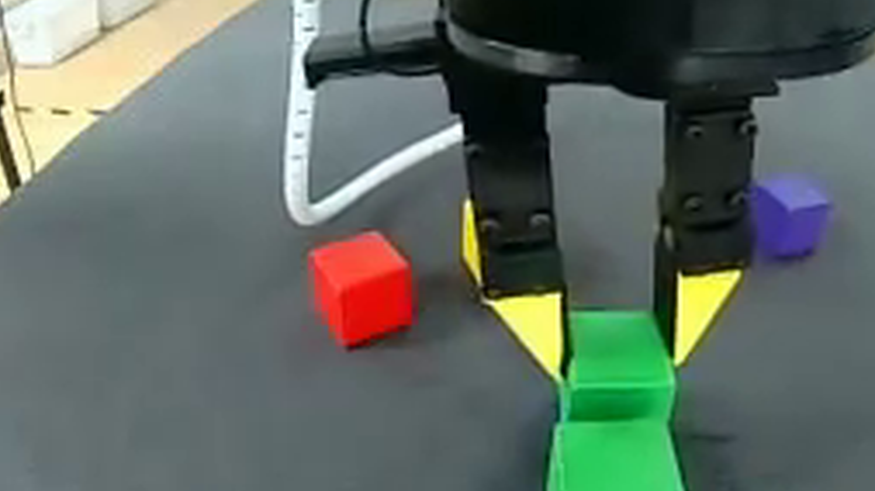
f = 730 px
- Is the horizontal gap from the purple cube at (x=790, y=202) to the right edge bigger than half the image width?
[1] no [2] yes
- [1] no
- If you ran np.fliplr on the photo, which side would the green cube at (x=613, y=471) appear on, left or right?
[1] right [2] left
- [2] left
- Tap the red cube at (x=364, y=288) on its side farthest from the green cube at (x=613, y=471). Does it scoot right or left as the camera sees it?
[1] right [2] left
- [1] right
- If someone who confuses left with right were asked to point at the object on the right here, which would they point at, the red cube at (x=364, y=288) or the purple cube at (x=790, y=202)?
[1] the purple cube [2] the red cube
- [2] the red cube
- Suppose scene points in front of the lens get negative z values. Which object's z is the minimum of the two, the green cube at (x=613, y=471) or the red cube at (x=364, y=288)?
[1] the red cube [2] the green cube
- [1] the red cube
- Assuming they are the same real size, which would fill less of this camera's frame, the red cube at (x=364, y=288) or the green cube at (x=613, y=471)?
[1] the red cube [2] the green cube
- [1] the red cube
